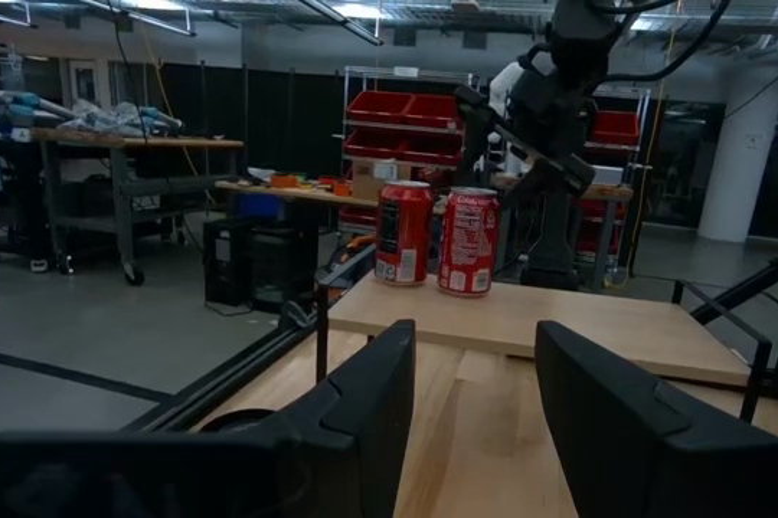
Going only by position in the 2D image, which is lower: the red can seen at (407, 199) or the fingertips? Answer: the fingertips
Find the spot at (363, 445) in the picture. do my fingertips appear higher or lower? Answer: higher
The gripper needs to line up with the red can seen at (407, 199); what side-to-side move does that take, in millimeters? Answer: left 46 mm
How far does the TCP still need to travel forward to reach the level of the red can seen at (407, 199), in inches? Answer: 17.2 in
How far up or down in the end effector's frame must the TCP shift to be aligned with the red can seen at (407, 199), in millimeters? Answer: down 60 mm
